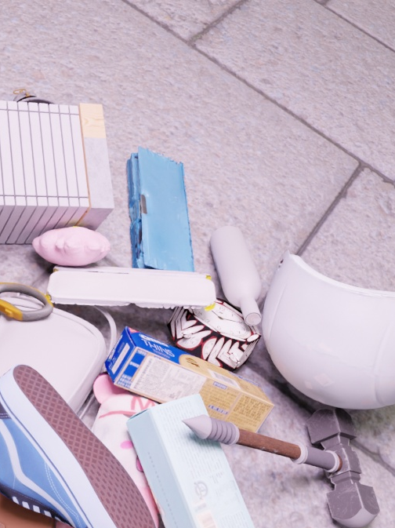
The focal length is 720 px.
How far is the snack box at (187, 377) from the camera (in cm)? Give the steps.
Endpoints: (110, 353), (266, 418)
Real size ≈ 20.2 cm
Size in the image = √((266 − 110)² + (418 − 353)²) = 169 px
Depth = focal length × real size / size in the image = 720 × 20.2 / 169 = 86.1 cm
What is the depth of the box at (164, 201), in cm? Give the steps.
Endpoints: (155, 152), (163, 269)
Real size ≈ 17.2 cm
Size in the image = √((163 − 155)² + (269 − 152)²) = 117 px
Depth = focal length × real size / size in the image = 720 × 17.2 / 117 = 105.8 cm
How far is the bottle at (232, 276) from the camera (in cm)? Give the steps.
Endpoints: (223, 226), (255, 327)
Real size ≈ 14.5 cm
Size in the image = √((255 − 223)² + (327 − 226)²) = 106 px
Depth = focal length × real size / size in the image = 720 × 14.5 / 106 = 98.5 cm
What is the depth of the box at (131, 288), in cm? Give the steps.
Endpoints: (47, 285), (216, 290)
Real size ≈ 21.6 cm
Size in the image = √((216 − 47)² + (290 − 285)²) = 169 px
Depth = focal length × real size / size in the image = 720 × 21.6 / 169 = 92.0 cm
